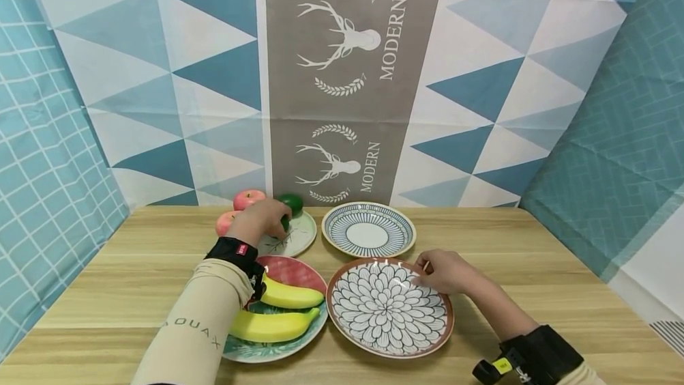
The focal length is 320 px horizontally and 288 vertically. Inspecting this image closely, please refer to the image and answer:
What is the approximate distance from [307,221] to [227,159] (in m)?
0.245

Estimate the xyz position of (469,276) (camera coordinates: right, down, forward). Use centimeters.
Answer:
(18.1, 13.3, 47.2)

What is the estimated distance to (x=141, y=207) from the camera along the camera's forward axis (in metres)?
0.752

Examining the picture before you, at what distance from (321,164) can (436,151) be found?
268 mm

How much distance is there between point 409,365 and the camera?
0.477 m

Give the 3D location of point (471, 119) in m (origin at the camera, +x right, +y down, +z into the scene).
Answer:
(0.277, -0.174, 0.691)

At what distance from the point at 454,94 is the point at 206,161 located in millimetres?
558

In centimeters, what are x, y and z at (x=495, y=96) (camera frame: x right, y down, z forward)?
(31.5, -22.0, 66.3)

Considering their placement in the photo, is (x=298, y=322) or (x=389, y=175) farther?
(x=389, y=175)

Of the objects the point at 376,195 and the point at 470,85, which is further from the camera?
the point at 376,195

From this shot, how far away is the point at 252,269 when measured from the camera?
1.515 ft

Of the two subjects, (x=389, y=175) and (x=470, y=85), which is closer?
(x=470, y=85)

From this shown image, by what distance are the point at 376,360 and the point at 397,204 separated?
0.437m

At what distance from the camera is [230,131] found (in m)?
0.665

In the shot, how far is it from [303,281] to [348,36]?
0.504 m

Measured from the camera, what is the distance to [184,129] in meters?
0.651

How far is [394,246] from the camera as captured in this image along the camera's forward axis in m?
0.678

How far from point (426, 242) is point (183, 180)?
2.156 ft

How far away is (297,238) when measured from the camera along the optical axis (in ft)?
2.262

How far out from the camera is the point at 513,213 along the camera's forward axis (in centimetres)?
84.4

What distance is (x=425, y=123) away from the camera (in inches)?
27.22

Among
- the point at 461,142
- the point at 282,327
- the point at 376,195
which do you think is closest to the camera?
the point at 282,327

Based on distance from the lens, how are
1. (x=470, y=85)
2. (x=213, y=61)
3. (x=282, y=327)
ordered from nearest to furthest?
1. (x=282, y=327)
2. (x=213, y=61)
3. (x=470, y=85)
